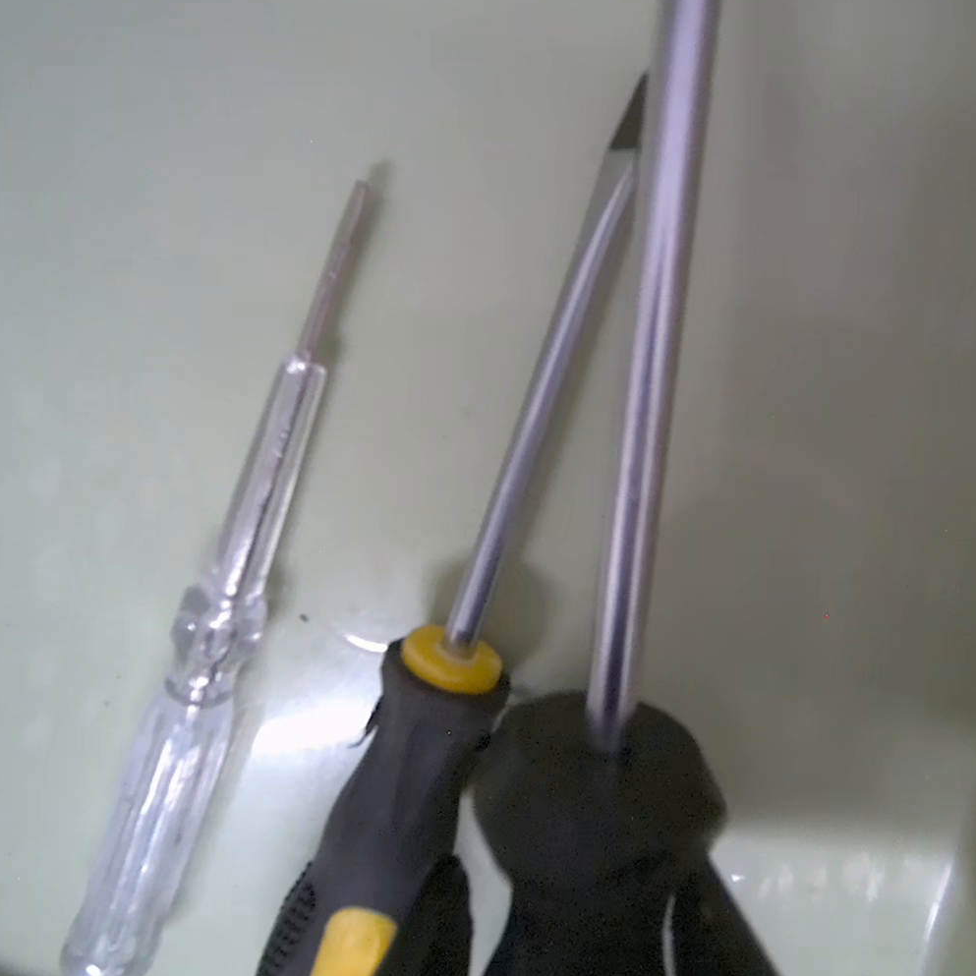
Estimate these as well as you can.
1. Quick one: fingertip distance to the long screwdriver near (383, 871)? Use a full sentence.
From the end effector fingertips to the long screwdriver near (383, 871) it is 1.2 inches.
